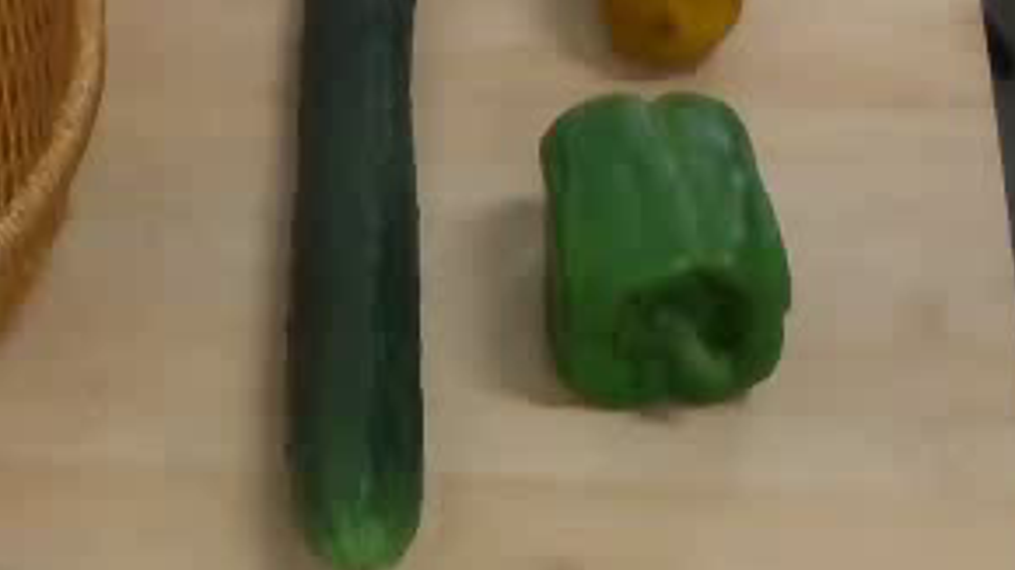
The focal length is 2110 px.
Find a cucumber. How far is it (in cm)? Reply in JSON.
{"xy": [355, 222], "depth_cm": 61.8}
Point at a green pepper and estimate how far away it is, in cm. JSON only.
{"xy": [666, 264], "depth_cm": 57.4}
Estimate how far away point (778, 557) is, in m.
0.59
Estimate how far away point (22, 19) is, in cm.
69.9
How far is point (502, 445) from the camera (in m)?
0.62
